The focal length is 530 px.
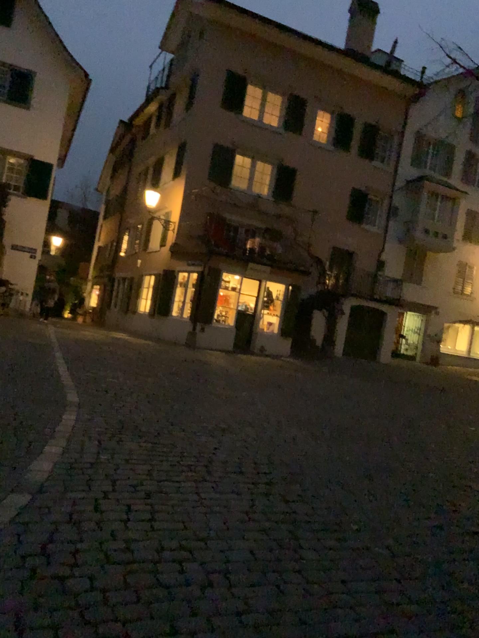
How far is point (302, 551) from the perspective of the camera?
10.2ft

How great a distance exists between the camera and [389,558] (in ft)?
10.4

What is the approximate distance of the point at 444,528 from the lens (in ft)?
12.4

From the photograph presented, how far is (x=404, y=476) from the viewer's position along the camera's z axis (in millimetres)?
4867

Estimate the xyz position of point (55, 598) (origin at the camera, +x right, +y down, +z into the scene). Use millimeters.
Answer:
(-786, 1226, 2275)

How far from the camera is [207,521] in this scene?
3307 millimetres

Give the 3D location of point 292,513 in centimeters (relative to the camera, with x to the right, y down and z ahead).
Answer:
(37, 139, 366)

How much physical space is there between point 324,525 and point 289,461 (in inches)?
54.3

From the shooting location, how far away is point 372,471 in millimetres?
4910

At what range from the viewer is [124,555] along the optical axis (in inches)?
107

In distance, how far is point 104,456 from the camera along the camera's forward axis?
4.23 meters

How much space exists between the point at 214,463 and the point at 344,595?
77.6 inches

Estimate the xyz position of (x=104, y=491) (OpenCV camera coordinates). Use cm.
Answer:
(-89, 118, 352)

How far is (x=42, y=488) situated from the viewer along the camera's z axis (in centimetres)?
341

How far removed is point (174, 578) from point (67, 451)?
1.94m
